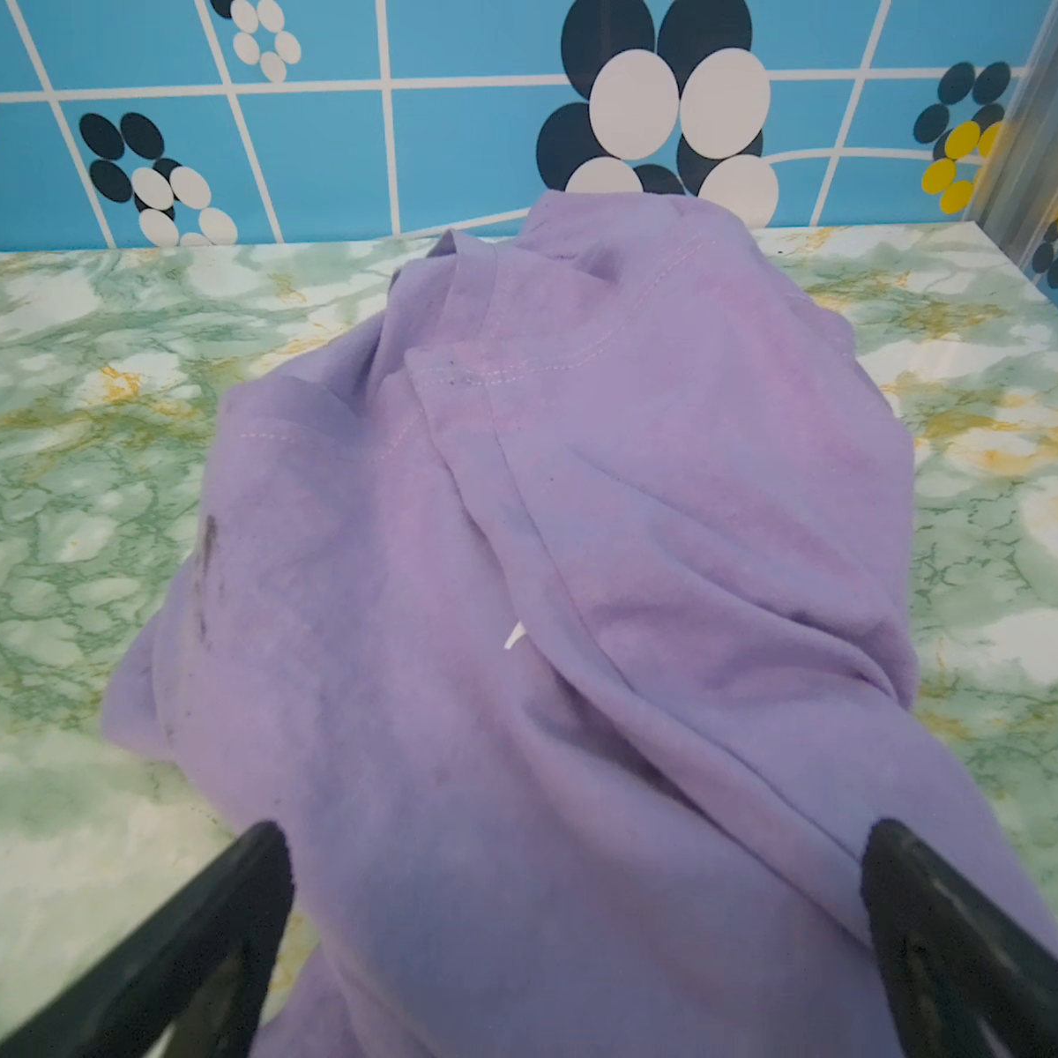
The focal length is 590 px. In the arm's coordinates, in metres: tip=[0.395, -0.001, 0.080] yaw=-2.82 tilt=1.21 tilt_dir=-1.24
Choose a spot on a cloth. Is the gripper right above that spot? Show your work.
Cloth: pixel (551, 549)
Going straight down, the gripper lands at: (568, 937)
Error right in the image ~ -0.003 m
Error up in the image ~ 0.067 m
Image right, in the arm's axes = (cos(yaw), sin(yaw)) = (cos(-2.82), sin(-2.82)) = (-0.949, -0.316)
Image up, in the arm's axes = (-sin(yaw), cos(yaw)) = (0.316, -0.949)
Move = error right * image right + error up * image up = -0.003 * (-0.949, -0.316) + 0.067 * (0.316, -0.949) = (0.024, -0.063) m
Goal = tip + move = (0.395, -0.001) + (0.024, -0.063) = (0.419, -0.064) m
Length of the move = sqrt(0.024**2 + (-0.063)**2) = 0.067 m
Lined up (within 0.02 m)? 0.067 >= 0.02, so no
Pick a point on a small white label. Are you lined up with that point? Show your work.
Small white label: pixel (514, 636)
Going straight down, the gripper lands at: (568, 937)
Error right in the image ~ -0.012 m
Error up in the image ~ 0.049 m
Image right, in the arm's axes = (cos(yaw), sin(yaw)) = (cos(-2.82), sin(-2.82)) = (-0.949, -0.316)
Image up, in the arm's axes = (-sin(yaw), cos(yaw)) = (0.316, -0.949)
Move = error right * image right + error up * image up = -0.012 * (-0.949, -0.316) + 0.049 * (0.316, -0.949) = (0.027, -0.043) m
Goal = tip + move = (0.395, -0.001) + (0.027, -0.043) = (0.422, -0.044) m
Length of the move = sqrt(0.027**2 + (-0.043)**2) = 0.051 m
Lined up (within 0.02 m)? 0.051 >= 0.02, so no
